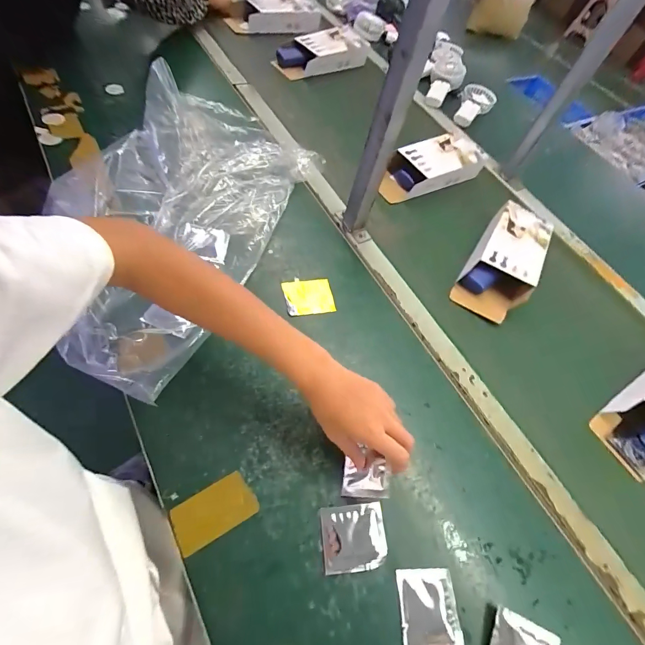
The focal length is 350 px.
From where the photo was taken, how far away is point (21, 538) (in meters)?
0.245

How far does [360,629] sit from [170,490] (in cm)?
24.2

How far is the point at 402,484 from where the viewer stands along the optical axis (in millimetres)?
432

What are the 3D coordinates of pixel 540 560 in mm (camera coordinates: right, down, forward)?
(254, 278, 411)

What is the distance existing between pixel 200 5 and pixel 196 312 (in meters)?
0.833

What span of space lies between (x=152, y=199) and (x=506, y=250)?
1.960ft

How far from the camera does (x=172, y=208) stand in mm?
549

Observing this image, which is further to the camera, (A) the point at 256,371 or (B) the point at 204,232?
(B) the point at 204,232

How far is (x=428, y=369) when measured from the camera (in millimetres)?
521

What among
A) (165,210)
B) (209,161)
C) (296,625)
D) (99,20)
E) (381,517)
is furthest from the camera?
(99,20)

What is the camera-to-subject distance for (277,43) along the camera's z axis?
0.915 metres

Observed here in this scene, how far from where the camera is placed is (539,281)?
0.580 meters

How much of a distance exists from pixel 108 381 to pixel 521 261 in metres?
0.644

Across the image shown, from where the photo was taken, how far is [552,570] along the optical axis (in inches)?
16.06

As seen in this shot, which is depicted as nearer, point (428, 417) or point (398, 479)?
point (398, 479)

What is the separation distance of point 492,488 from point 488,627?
13.9cm

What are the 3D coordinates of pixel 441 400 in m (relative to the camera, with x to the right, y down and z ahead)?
(0.167, 0.110, 0.496)

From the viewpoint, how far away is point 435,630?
1.184ft

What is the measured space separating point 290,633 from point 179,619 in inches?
4.93

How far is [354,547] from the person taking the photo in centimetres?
38.3

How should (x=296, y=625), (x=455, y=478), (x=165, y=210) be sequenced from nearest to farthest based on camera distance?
1. (x=296, y=625)
2. (x=455, y=478)
3. (x=165, y=210)

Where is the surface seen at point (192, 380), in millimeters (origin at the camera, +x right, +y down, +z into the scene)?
(-165, 73, 447)

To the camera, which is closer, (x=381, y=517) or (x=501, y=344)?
(x=381, y=517)
